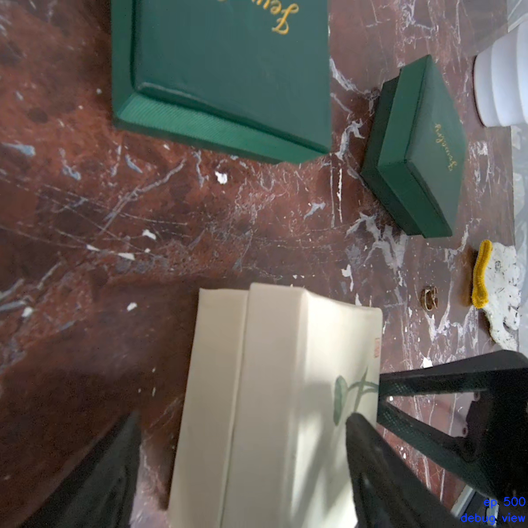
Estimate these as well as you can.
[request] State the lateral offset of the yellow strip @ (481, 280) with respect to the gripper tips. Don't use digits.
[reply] right: twenty-eight centimetres
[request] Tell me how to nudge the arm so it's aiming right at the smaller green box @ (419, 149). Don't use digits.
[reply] right: eleven centimetres, then up: six centimetres
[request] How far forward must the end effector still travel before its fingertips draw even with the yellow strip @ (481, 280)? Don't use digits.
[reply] twenty-four centimetres
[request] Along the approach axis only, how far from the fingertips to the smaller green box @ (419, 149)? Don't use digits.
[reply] thirteen centimetres
